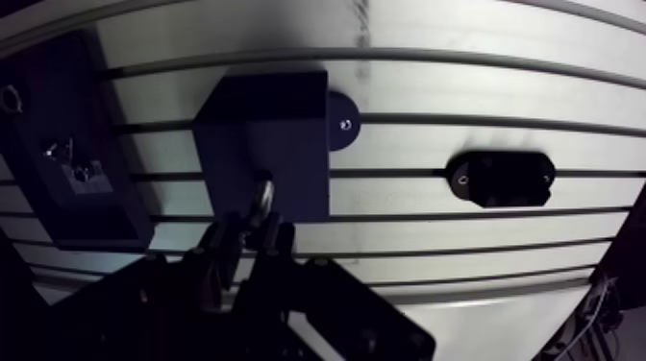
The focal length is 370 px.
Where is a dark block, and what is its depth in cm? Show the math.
Position in the image: (260, 120)
Opposite edges: (198, 149), (328, 146)
Size in the image = sqrt((328 - 198)**2 + (149 - 146)**2) = 130 px
Real size ~ 7.3 cm
Distance = focal length * real size / size in the image = 370 * 7.3 / 130 = 20.8 cm
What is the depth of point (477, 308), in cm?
40.3
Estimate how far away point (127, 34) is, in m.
0.221
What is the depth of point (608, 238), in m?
0.351
